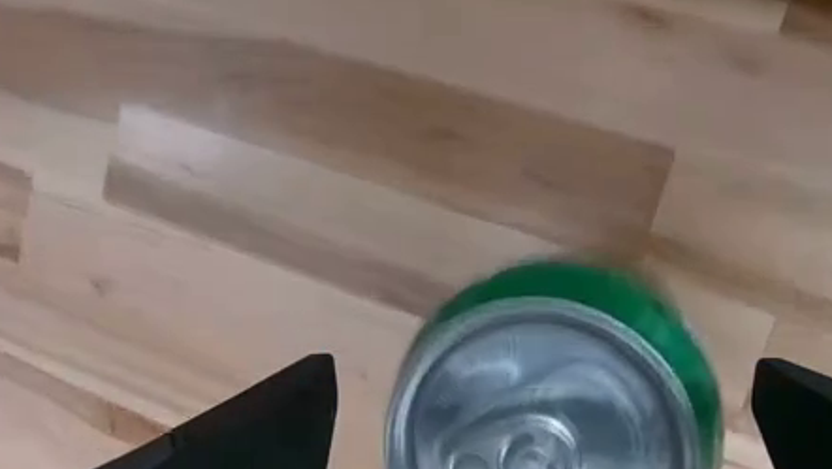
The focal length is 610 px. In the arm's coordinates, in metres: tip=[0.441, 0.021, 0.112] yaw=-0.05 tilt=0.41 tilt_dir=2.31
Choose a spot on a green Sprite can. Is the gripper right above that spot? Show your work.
Green Sprite can: pixel (552, 436)
Going straight down, the gripper lands at: (561, 378)
Error right in the image ≈ -0.001 m
Error up in the image ≈ -0.009 m
Image right, in the arm's axes = (cos(yaw), sin(yaw)) = (cos(-0.05), sin(-0.05)) = (0.999, -0.050)
Image up, in the arm's axes = (-sin(yaw), cos(yaw)) = (0.050, 0.999)
Move = error right × image right + error up × image up = -0.001 × (0.999, -0.050) + (-0.009) × (0.050, 0.999) = (-0.001, -0.009) m
New position = tip + move = (0.441, 0.021) + (-0.001, -0.009) = (0.440, 0.012) m
Distance to move = √((-0.001)² + (-0.009)²) = 0.009 m
Lined up (within 0.02 m)? 0.009 < 0.02, so yes
